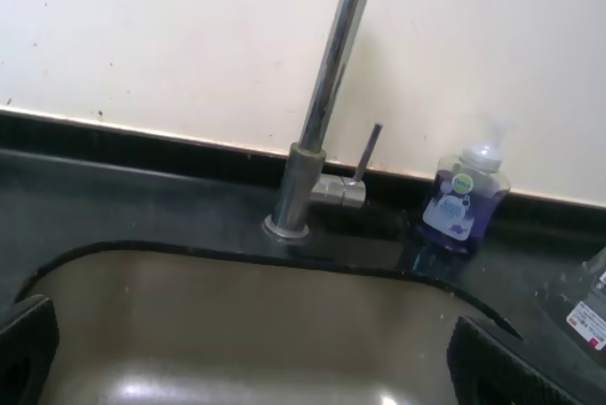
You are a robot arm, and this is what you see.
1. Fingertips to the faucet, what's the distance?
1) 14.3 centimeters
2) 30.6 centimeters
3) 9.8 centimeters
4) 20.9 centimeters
2
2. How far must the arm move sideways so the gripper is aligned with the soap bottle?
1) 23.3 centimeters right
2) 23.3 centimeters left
1
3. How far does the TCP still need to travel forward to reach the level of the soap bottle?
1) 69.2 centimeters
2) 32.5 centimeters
2
